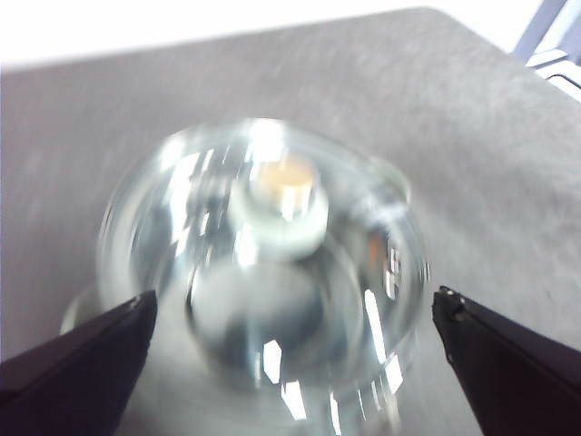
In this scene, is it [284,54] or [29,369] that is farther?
[284,54]

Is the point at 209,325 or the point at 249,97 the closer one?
the point at 209,325

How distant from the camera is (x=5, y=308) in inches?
15.06

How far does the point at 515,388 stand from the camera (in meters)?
0.093

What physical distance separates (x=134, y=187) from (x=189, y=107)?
331mm

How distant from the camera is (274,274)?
440mm

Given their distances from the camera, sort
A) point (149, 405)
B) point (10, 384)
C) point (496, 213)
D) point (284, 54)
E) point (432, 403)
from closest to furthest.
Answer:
point (10, 384), point (149, 405), point (432, 403), point (496, 213), point (284, 54)

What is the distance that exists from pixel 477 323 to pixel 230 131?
0.311m

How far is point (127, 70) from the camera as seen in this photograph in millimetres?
645

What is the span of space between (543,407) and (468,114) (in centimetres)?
74.2

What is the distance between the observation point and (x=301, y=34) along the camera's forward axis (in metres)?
0.837

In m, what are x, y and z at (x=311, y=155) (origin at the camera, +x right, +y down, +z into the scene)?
(0.014, -0.060, 0.394)

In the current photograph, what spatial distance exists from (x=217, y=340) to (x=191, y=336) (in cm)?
2.4

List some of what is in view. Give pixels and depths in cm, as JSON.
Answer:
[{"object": "lid", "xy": [262, 263], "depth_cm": 44.4}]

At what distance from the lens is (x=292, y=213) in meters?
0.284

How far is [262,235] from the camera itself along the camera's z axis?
0.917 ft

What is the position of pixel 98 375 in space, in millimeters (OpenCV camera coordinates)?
(-47, 37, 98)

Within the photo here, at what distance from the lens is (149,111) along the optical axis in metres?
0.593
